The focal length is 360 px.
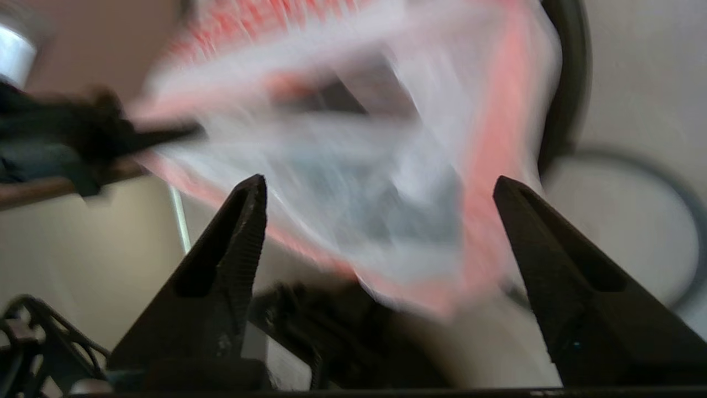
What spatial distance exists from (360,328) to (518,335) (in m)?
0.242

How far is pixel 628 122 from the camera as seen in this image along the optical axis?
37.6 cm

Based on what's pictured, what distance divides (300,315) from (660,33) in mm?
561

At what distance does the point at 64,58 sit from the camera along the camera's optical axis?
1.920 feet

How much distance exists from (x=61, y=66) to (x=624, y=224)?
2.844 ft

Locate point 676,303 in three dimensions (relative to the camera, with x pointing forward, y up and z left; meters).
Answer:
(0.406, -0.119, -0.371)

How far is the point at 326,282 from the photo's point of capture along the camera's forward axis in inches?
26.60

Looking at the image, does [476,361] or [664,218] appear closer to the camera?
[664,218]

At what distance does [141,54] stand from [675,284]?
35.96 inches

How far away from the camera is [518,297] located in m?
0.511

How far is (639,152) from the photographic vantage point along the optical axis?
0.378m

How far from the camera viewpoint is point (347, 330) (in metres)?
0.558

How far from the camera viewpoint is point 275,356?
509mm

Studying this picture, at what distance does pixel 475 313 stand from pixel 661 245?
258 millimetres

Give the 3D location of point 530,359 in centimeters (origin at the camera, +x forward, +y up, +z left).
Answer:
(52.8, -23.8, -26.1)

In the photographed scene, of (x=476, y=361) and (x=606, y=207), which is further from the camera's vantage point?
(x=476, y=361)

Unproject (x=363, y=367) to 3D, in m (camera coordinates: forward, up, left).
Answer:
(0.524, -0.248, -0.010)

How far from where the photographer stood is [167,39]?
71.0cm

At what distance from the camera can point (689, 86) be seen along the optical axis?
1.119 feet

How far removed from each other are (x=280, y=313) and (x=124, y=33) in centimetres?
58.2
